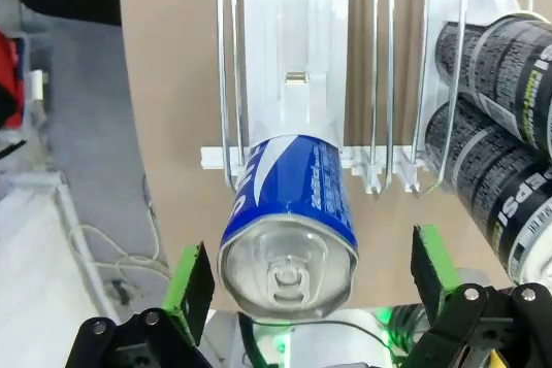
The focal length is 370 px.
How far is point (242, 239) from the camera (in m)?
0.121
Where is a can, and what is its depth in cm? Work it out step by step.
Location: (287, 262)
Endpoints: (229, 220), (353, 234)
Apparent size = √((353 - 229)² + (234 - 220)²) = 125 px
True size ≈ 4.4 cm
Distance from the camera = focal length · true size / apparent size = 370 · 4.4 / 125 = 13.0 cm
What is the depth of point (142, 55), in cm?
23.8
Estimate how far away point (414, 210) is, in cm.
28.6
